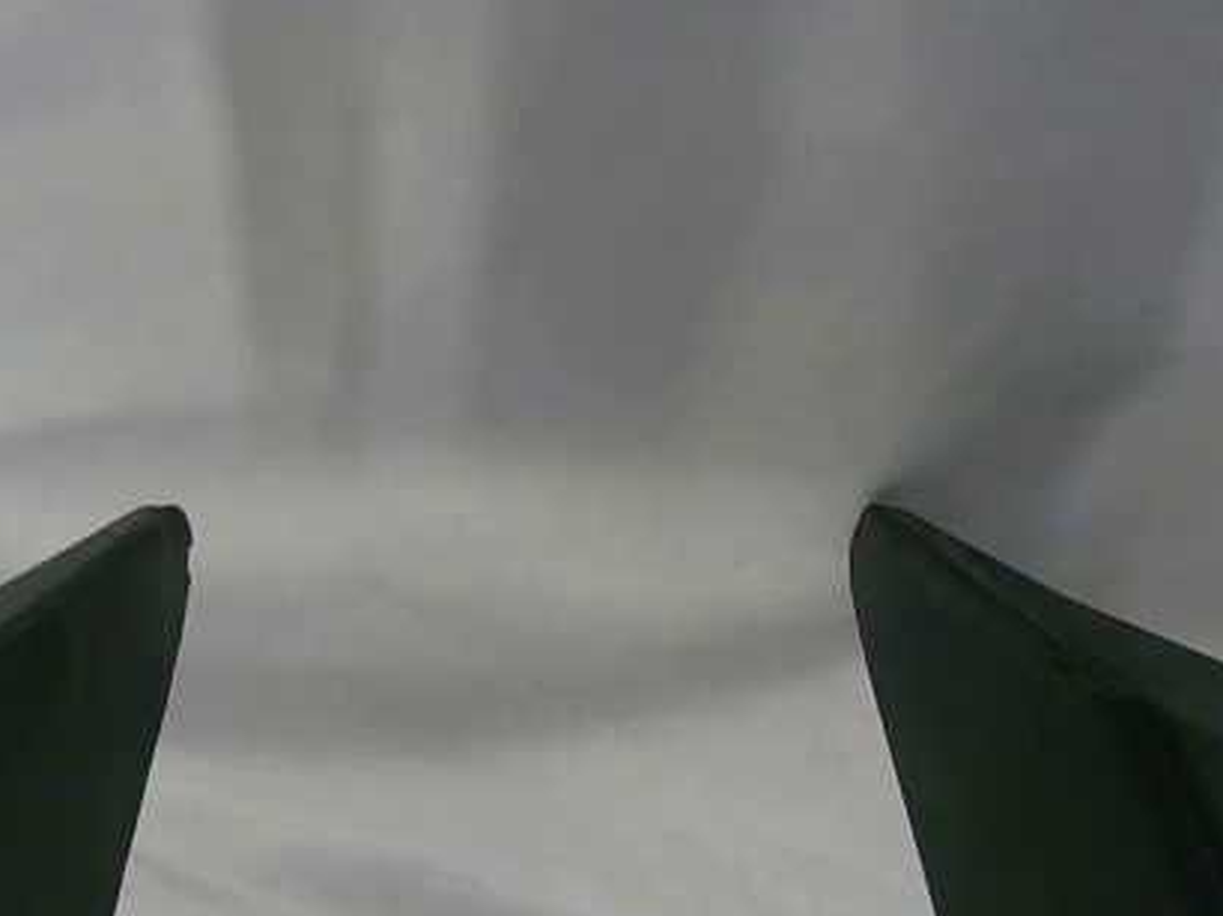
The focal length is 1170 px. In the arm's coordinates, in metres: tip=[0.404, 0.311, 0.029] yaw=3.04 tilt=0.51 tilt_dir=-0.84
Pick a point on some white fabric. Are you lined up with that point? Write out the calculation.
White fabric: at (508, 132)
Spot straight below the gripper: (559, 473)
Error right in the image ≈ -0.006 m
Error up in the image ≈ 0.048 m
Image right, in the arm's axes = (cos(yaw), sin(yaw)) = (cos(3.04), sin(3.04)) = (-0.995, 0.101)
Image up, in the arm's axes = (-sin(yaw), cos(yaw)) = (-0.101, -0.995)
Move = error right * image right + error up * image up = -0.006 * (-0.995, 0.101) + 0.048 * (-0.101, -0.995) = (0.001, -0.048) m
Goal = tip + move = (0.404, 0.311) + (0.001, -0.048) = (0.405, 0.263) m
Distance to move = sqrt(0.001^2 + (-0.048)^2) = 0.048 m
Lined up (within 0.02 m)? 0.048 >= 0.02, so no
